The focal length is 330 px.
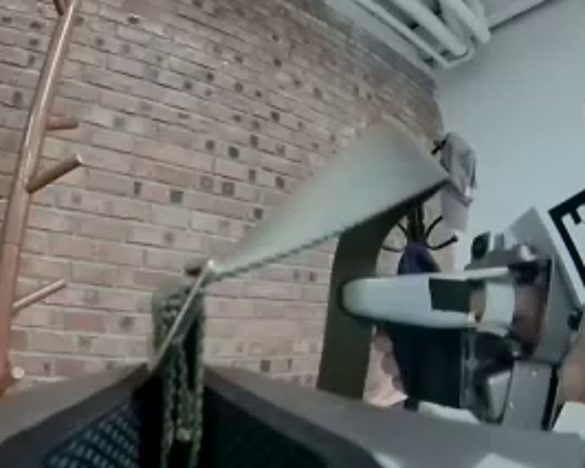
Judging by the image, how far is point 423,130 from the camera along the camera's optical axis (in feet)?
6.150

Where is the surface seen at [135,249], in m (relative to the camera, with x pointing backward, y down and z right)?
(-0.763, 0.044, -0.386)

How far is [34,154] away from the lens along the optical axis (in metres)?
0.356

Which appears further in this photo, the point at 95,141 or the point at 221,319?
the point at 221,319

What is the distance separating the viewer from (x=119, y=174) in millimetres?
747

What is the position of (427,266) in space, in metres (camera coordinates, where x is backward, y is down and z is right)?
(-0.997, 0.096, 0.392)

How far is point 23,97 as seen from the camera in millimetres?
583

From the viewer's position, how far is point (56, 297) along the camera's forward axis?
62.2cm

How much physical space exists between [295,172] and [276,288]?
40.2 centimetres

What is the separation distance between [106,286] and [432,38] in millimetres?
2018

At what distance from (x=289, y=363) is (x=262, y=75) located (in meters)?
0.980

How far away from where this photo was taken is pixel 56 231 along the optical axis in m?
0.631

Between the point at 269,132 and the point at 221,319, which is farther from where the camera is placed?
the point at 269,132

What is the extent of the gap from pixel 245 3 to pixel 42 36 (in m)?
0.783

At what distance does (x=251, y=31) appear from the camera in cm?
110.8

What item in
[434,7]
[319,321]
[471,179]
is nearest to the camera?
[471,179]

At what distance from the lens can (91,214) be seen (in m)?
0.691

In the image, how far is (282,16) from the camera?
1239 mm

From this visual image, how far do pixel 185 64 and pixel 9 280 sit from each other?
0.835 meters

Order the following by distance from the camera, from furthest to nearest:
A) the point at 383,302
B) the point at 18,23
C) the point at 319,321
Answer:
the point at 319,321 > the point at 18,23 > the point at 383,302

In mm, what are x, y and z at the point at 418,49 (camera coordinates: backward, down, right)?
(-2026, -1141, 871)

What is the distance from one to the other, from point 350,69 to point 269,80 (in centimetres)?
54.5

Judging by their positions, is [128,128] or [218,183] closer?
[128,128]
